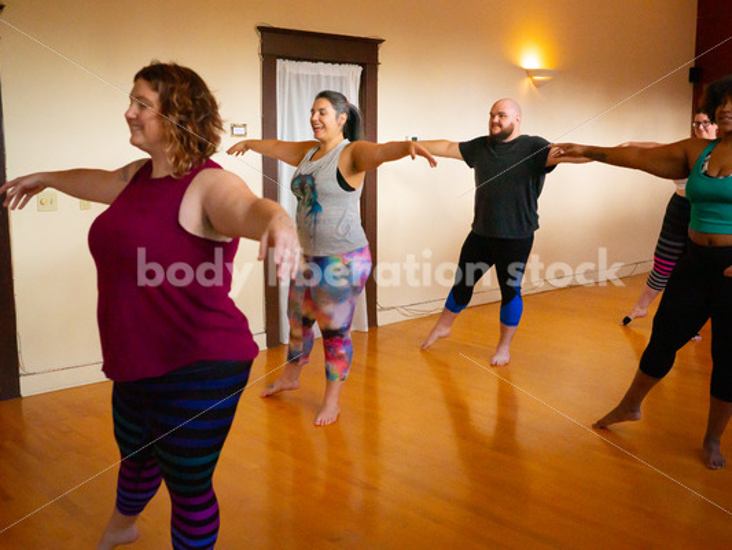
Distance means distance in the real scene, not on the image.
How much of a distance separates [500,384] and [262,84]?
7.03ft

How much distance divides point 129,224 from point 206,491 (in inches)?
23.4

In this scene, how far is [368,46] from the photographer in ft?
15.4

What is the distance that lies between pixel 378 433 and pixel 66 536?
125 cm

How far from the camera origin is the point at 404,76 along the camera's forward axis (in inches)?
196

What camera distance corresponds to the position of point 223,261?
4.99ft

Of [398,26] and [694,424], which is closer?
[694,424]

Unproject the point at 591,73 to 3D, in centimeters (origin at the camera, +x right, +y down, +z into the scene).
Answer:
(201, -180, 656)

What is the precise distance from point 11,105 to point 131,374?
7.80 feet

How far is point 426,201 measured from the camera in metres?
5.25

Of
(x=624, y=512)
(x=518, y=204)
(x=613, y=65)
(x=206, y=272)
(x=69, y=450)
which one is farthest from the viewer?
(x=613, y=65)

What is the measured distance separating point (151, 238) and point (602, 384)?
2.83 metres

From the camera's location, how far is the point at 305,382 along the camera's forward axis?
146 inches

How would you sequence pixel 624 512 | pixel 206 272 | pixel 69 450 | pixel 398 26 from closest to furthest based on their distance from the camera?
1. pixel 206 272
2. pixel 624 512
3. pixel 69 450
4. pixel 398 26

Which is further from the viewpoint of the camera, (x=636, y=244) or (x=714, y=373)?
(x=636, y=244)

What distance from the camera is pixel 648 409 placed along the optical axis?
10.8ft

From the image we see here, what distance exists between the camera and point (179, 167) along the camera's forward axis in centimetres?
148

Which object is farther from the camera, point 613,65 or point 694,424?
point 613,65

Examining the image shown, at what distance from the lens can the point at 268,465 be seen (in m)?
2.69

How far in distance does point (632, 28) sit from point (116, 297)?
262 inches

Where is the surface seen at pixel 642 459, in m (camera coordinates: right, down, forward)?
(1.02, 0.68, 2.71)

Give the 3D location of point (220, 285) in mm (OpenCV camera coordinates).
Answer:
(-299, 21, 1523)

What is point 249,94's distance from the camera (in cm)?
420
